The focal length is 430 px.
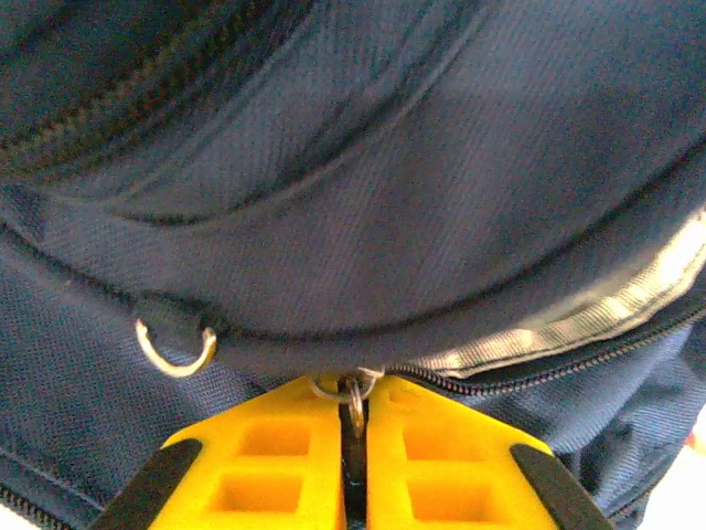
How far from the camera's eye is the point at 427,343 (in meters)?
0.07

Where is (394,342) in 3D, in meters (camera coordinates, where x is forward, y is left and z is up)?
(0.072, -0.007, -0.013)

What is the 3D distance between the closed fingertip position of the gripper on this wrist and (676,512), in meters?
0.25

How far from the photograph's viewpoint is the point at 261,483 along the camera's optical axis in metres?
0.06

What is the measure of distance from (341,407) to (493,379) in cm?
3.3

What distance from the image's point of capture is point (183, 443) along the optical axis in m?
0.06

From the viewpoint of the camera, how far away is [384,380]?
0.281ft

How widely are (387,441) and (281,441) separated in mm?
19

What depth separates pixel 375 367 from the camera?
0.07 meters

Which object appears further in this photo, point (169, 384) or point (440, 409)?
point (169, 384)

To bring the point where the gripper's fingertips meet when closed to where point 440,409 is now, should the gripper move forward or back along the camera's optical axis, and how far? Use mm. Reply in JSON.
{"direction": "back", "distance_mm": 21}

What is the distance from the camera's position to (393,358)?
7.3 cm

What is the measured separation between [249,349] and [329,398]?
16mm

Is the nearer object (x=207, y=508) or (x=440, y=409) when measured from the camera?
(x=207, y=508)

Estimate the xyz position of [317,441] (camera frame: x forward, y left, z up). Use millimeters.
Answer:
(65, 5, -27)

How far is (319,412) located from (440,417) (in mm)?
20

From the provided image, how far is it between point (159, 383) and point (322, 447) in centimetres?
5.3

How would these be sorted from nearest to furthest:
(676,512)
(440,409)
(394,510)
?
(394,510) → (440,409) → (676,512)

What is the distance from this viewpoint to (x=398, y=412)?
73 mm

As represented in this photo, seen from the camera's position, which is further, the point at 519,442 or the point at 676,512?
the point at 676,512

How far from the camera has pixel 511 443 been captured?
0.209ft

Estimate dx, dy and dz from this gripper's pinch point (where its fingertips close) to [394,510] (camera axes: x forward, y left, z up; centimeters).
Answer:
(-4.5, -0.4, 0.1)

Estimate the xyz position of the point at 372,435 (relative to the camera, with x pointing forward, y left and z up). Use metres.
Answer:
(0.066, -0.003, -0.027)

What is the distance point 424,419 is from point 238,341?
0.113 feet

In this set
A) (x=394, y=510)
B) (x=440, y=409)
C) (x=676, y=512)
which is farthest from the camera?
(x=676, y=512)

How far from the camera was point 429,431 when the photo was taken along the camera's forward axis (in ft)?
0.23

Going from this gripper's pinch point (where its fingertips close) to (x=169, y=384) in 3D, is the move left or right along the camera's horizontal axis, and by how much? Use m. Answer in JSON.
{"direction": "left", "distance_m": 0.042}
